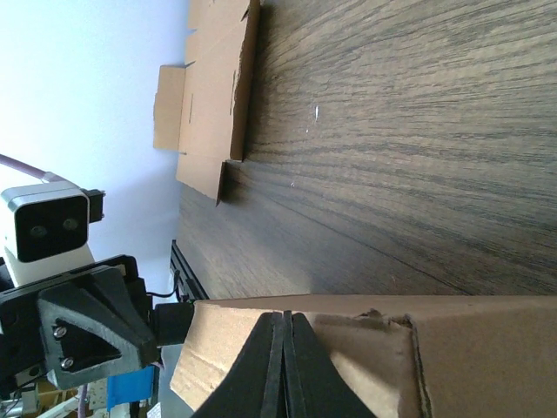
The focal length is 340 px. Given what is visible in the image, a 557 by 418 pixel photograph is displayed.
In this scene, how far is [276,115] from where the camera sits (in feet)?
1.10

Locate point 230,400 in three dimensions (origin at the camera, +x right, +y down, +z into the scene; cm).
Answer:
(-0.7, 3.0, 5.3)

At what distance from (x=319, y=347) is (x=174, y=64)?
0.78 metres

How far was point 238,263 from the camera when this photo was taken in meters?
0.41

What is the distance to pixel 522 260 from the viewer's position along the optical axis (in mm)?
131

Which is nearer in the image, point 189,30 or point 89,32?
point 89,32

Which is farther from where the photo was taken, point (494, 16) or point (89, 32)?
point (89, 32)

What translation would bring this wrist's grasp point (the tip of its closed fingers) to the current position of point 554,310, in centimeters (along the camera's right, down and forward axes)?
(8.3, -0.4, 0.7)

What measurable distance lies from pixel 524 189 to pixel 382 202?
77 mm

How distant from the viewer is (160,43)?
714 mm

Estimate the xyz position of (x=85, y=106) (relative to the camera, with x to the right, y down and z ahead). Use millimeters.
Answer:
(-385, -206, 677)

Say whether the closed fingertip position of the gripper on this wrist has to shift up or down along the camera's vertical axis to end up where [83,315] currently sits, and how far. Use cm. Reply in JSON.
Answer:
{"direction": "down", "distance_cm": 2.8}

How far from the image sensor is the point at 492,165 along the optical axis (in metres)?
0.14

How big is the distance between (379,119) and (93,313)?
206 millimetres

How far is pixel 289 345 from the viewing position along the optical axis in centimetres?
7.4

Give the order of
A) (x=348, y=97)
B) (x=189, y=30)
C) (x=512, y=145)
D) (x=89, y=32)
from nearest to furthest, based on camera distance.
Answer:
(x=512, y=145)
(x=348, y=97)
(x=89, y=32)
(x=189, y=30)

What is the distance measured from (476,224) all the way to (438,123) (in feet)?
0.18

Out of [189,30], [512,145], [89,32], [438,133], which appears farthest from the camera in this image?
[189,30]

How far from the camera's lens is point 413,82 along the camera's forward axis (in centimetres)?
18.4

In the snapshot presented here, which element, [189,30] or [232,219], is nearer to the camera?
[232,219]

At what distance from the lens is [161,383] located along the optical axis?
2.691ft

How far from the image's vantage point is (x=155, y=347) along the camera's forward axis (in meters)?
0.19

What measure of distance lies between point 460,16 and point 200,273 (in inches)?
19.47

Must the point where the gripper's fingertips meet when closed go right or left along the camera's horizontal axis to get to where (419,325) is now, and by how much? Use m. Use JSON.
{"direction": "right", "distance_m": 0.030}

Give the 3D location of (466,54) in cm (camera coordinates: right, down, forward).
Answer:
(8.9, -7.2, 15.7)

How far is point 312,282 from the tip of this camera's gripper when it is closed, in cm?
17.1

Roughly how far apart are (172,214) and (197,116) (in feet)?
0.90
